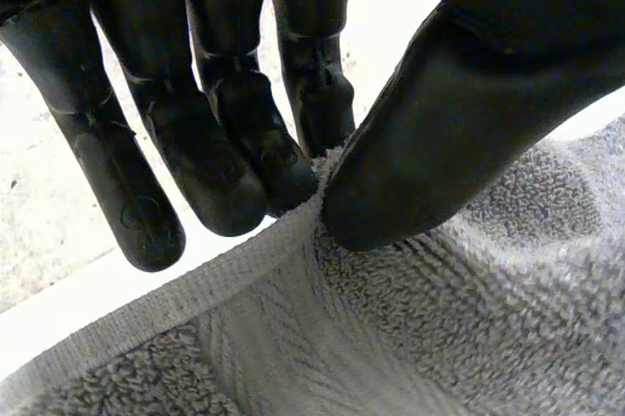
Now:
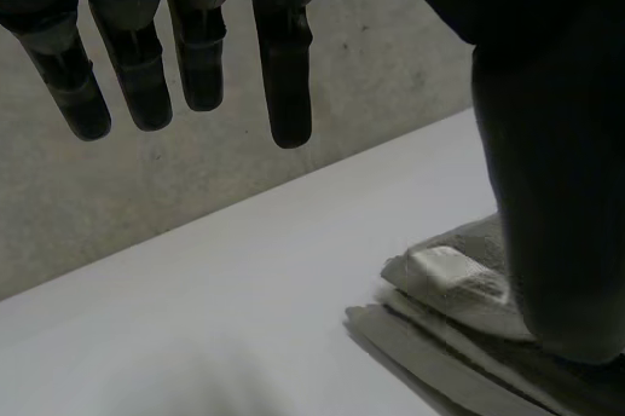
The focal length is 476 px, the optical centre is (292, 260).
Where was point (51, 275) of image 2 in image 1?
out of view
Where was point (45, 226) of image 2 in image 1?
out of view
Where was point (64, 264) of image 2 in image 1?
out of view
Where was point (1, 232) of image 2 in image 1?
out of view
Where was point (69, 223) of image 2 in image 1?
out of view
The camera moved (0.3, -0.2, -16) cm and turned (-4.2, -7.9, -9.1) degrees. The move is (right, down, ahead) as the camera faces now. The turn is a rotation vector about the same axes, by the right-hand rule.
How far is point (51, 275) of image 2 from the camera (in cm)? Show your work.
Match in image 1: out of view, so can't triangulate
Depth by eye ~ 60.7 cm
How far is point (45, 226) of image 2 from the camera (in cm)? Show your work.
Match in image 1: out of view, so can't triangulate
Depth by eye ~ 58.8 cm
